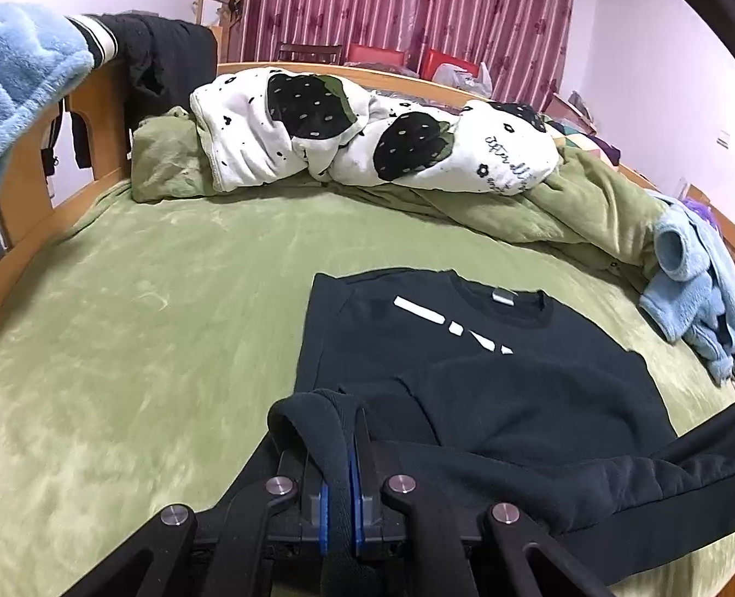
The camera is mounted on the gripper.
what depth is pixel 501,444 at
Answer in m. around 0.250 m
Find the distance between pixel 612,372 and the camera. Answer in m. around 0.374 m
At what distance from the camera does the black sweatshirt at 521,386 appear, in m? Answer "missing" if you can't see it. around 0.303 m
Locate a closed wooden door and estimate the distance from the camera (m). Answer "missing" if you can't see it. missing
